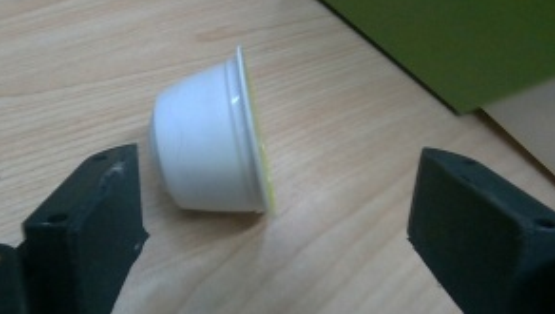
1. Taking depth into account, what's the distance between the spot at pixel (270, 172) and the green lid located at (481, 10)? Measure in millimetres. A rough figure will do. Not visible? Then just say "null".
about 98 mm
